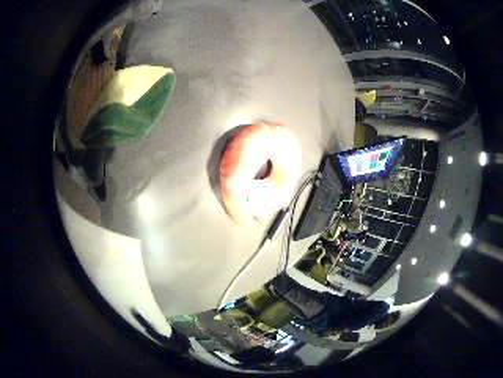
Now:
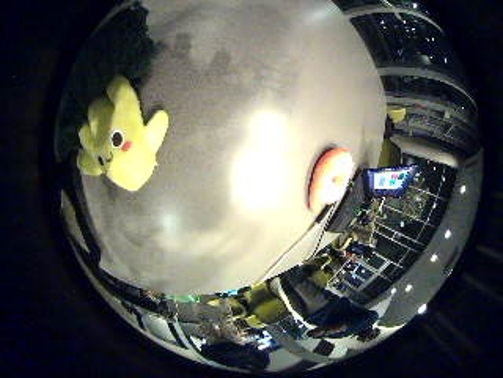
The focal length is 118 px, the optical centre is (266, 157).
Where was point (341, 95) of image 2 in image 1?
[268, 53]
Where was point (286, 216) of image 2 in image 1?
[200, 238]
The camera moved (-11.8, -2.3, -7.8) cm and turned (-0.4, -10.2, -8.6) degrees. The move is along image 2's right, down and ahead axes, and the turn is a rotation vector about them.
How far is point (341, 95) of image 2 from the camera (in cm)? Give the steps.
Match in image 1: (268, 53)
Lens distortion: too large to triangulate
Estimated depth ≈ 22.2 cm
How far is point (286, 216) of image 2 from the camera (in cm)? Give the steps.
Match in image 1: (200, 238)
Lens distortion: too large to triangulate
Estimated depth ≈ 21.4 cm
